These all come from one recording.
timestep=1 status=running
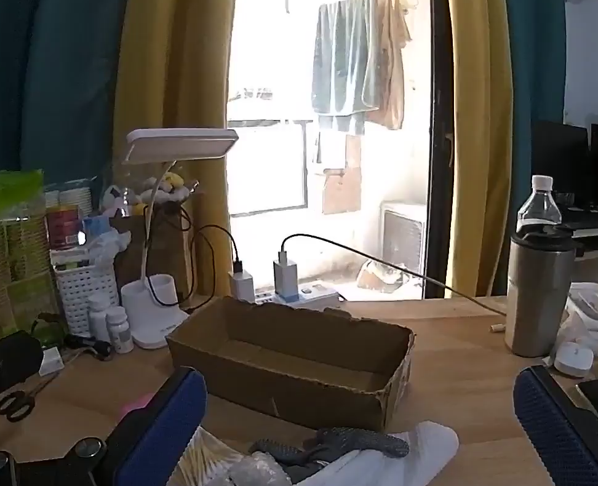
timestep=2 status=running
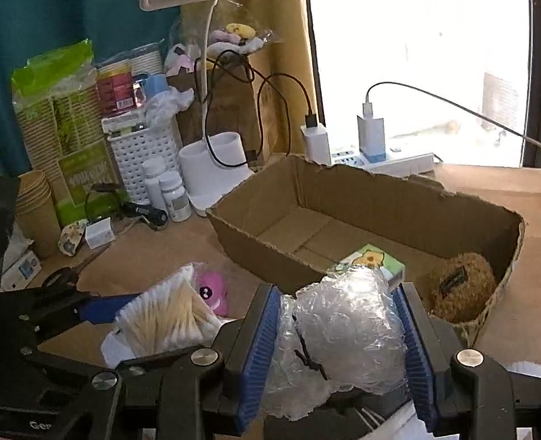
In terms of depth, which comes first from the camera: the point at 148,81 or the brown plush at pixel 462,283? brown plush at pixel 462,283
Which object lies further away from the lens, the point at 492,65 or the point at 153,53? point at 492,65
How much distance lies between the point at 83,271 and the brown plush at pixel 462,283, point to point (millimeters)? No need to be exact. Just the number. 421
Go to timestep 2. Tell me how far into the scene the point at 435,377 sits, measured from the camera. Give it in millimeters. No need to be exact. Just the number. 66
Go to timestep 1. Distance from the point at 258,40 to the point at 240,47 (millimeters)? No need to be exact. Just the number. 102
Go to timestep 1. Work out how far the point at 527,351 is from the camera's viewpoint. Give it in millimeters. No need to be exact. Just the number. 410
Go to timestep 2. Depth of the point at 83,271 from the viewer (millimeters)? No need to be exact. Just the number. 400
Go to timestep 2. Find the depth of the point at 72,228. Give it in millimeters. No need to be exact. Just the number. 441
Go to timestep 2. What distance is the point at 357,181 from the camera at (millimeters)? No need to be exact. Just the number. 332
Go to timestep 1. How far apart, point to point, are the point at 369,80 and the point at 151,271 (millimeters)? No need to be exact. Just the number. 1424
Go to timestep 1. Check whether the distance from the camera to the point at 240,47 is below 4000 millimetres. Yes.
